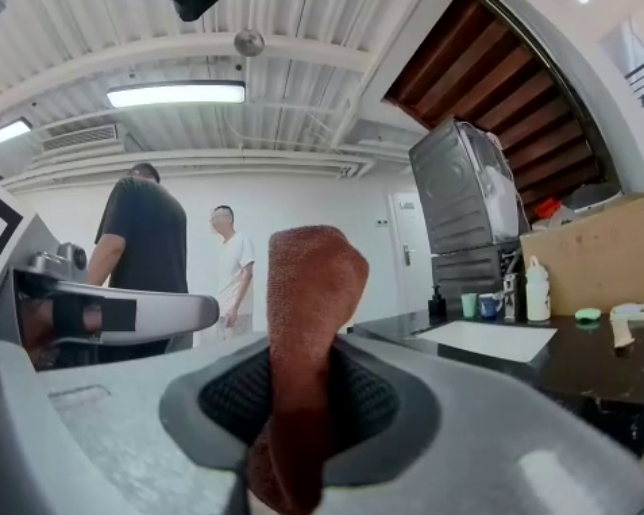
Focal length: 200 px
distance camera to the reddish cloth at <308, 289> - 0.10 metres
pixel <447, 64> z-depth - 1.15 metres
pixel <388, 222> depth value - 3.09 metres
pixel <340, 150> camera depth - 2.44 metres
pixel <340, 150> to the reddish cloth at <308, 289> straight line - 2.74 metres
